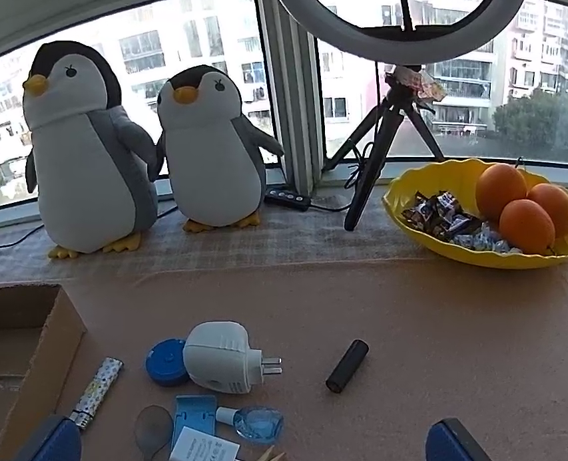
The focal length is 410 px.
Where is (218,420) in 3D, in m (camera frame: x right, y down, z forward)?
(-0.054, 0.155, 0.310)

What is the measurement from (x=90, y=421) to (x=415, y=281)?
1.184ft

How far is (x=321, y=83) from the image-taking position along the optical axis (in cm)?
54.4

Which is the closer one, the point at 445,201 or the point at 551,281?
the point at 551,281

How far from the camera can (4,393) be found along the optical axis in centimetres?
34.1

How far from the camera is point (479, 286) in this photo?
418 mm

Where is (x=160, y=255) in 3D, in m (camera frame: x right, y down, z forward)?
(-0.159, 0.030, 0.518)

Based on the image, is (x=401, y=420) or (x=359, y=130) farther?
(x=359, y=130)

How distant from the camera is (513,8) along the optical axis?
1.085 feet

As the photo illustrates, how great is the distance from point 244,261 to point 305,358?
16.4 cm

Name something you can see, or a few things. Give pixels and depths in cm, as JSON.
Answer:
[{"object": "peach-clothed tabletop", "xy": [483, 371], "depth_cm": 32.9}]

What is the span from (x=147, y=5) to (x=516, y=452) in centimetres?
65.0

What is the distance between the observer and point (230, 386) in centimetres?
31.8

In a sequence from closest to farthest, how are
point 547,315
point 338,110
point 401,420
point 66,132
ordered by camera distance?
1. point 401,420
2. point 547,315
3. point 66,132
4. point 338,110

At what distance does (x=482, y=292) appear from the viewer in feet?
1.345

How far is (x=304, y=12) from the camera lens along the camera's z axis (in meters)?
0.370

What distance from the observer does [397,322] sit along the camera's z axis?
1.268ft

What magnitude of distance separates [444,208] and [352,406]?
0.275 m
